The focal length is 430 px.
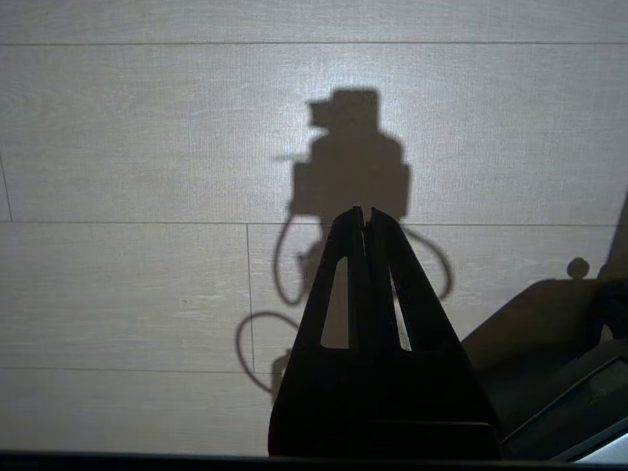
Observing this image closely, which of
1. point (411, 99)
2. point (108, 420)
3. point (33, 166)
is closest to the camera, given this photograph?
point (411, 99)

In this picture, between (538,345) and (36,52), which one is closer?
(36,52)

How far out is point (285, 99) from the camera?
461 mm

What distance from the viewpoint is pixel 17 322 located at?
0.543 m

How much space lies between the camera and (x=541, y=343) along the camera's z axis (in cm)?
50.7

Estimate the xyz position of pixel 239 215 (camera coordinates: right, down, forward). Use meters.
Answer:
(-0.085, -0.023, 0.492)

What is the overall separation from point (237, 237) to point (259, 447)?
0.946ft

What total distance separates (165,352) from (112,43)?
36.1cm

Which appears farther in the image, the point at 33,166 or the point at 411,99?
the point at 33,166

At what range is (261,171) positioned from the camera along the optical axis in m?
0.479

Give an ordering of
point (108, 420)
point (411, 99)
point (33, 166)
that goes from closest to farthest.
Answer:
point (411, 99) < point (33, 166) < point (108, 420)

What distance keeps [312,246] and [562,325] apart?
1.040 ft

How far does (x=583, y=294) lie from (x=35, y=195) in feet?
2.146

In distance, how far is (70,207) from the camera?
1.647 feet

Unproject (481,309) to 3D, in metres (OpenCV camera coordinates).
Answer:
(0.200, 0.088, 0.503)

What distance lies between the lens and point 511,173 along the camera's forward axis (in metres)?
0.466

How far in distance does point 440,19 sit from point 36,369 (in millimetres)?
643

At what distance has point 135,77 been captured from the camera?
464mm

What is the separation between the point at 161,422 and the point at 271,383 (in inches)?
6.38

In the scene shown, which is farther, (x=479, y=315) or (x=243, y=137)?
(x=479, y=315)

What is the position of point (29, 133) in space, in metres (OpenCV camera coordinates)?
(-0.320, -0.115, 0.485)

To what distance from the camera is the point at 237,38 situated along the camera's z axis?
44.9 centimetres

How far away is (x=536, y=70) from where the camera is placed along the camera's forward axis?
440 mm
